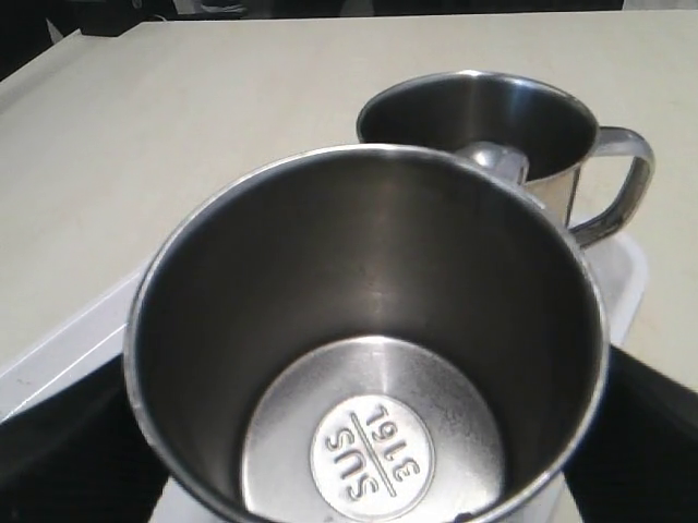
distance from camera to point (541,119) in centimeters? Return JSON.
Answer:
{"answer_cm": 21.4}
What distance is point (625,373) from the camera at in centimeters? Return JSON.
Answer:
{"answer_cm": 8.9}
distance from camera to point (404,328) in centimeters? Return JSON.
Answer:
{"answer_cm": 14.1}
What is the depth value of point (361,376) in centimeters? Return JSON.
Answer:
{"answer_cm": 12.9}
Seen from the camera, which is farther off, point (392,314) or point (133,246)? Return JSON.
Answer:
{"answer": "point (133,246)"}
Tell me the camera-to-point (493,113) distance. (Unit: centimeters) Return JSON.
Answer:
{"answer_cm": 22.7}
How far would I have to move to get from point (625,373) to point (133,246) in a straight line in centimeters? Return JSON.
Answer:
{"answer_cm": 24.8}
